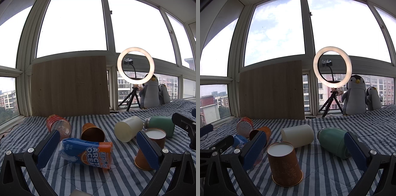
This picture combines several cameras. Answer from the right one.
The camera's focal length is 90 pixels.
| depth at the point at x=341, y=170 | 146 millimetres. |
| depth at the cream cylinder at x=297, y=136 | 263 millimetres. |
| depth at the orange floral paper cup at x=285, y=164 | 128 millimetres. |
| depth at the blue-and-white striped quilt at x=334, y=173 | 144 millimetres. |
